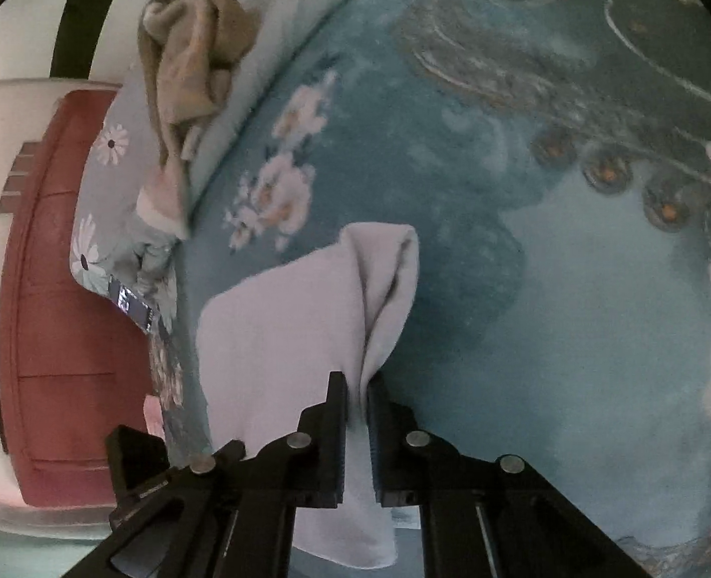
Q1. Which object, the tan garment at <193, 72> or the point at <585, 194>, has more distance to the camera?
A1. the tan garment at <193, 72>

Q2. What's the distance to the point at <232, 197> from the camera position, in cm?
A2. 34 cm

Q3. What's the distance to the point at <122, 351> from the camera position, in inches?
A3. 28 in

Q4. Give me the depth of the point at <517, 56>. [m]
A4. 0.10 m

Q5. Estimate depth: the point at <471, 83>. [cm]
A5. 12 cm

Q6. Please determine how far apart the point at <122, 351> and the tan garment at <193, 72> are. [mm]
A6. 811 mm

